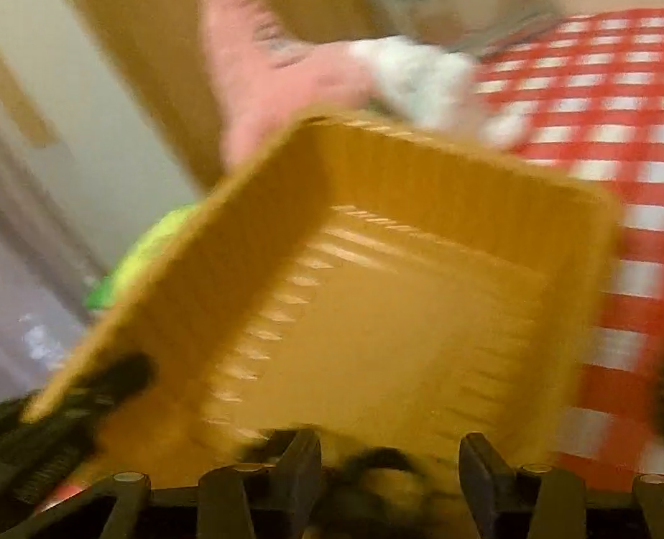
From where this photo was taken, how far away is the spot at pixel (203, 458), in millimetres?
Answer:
269 millimetres
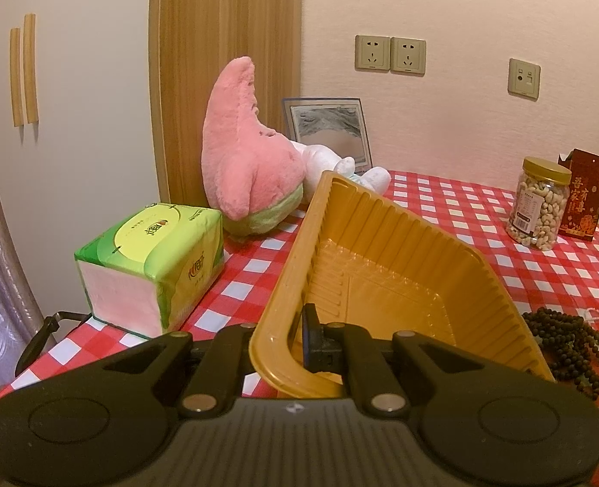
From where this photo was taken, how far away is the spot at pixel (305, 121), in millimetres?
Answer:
602 millimetres
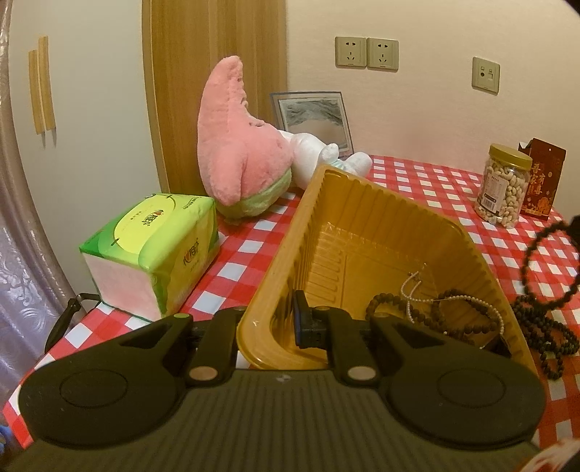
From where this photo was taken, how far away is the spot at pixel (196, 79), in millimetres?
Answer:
348 millimetres
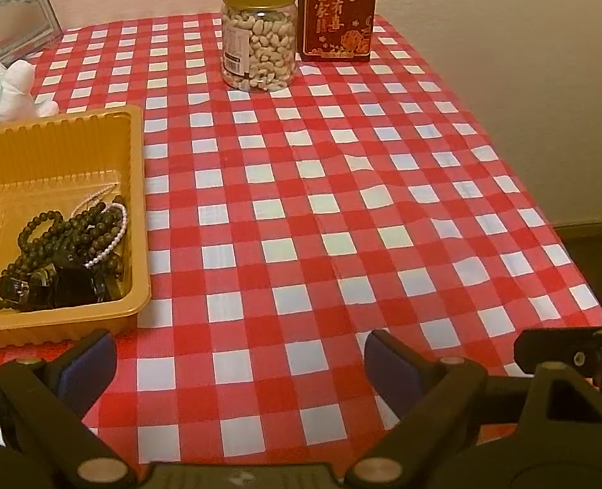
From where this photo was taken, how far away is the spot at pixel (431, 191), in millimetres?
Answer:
479 millimetres
